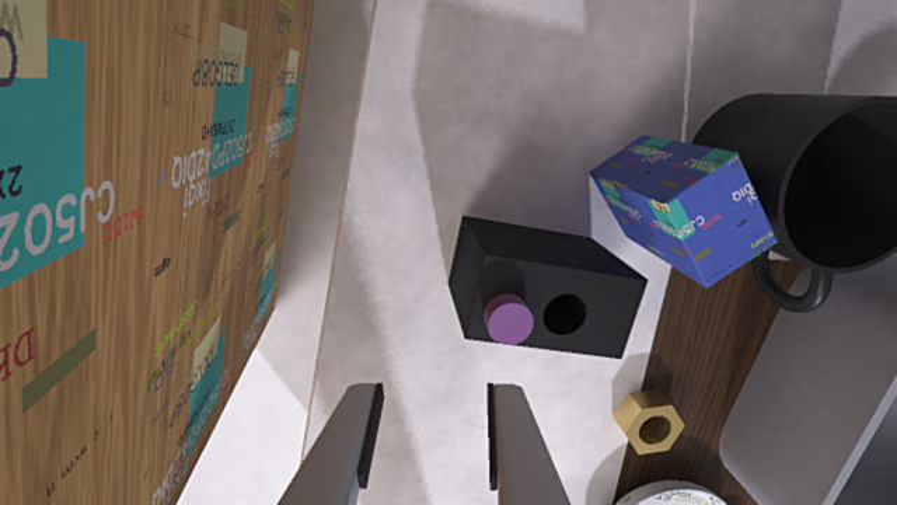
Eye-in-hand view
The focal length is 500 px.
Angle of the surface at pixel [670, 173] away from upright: 0°
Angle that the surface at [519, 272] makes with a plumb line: 90°
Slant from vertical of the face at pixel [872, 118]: 0°
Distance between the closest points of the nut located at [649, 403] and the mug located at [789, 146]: 4 inches
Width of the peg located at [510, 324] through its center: 1 inch
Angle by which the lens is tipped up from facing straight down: 19°
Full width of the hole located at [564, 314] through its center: 1 inch
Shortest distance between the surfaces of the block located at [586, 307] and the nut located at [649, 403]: 3 inches
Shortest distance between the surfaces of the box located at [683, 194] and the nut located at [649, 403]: 5 inches
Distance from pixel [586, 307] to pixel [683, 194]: 3 inches
